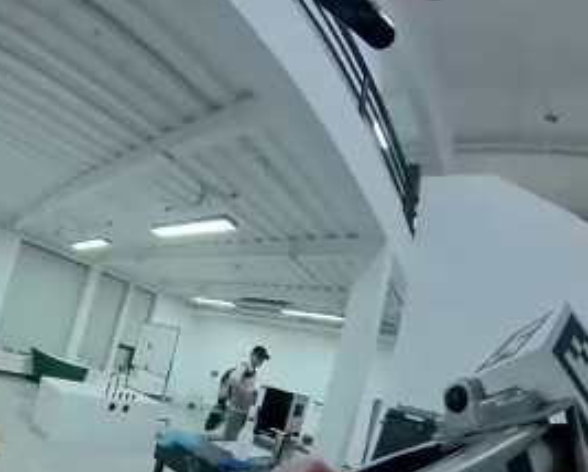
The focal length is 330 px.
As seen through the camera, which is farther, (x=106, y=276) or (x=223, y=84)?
(x=106, y=276)

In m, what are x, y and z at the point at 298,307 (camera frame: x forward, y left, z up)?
(5.419, -0.091, -1.144)

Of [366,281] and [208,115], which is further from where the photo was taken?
[366,281]

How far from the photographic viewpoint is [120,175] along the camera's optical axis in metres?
2.939

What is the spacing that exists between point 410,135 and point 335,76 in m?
3.984

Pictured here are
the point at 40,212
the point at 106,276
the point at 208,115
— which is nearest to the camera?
the point at 208,115

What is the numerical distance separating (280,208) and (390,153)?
131.4 cm

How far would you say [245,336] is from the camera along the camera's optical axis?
19.976ft

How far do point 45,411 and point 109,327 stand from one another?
2514 millimetres

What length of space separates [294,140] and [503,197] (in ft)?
8.854

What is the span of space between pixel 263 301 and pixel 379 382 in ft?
8.110

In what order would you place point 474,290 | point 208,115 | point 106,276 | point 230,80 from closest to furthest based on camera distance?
point 230,80 < point 208,115 < point 474,290 < point 106,276

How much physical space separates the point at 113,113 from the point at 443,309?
350.2 cm

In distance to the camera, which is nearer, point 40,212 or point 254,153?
point 254,153

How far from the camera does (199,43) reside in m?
1.837

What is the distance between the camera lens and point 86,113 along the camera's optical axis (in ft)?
7.976

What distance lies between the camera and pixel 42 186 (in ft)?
11.989

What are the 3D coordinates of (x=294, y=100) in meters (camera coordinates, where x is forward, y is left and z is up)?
(1.813, -0.014, 0.707)

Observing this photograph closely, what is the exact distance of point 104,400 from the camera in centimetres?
309.0

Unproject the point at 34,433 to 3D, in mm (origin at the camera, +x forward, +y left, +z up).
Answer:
(2430, 2787, -1970)

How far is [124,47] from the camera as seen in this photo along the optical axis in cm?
186.1

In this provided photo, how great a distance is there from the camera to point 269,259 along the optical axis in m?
4.408

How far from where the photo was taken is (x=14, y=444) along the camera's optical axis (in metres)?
1.983
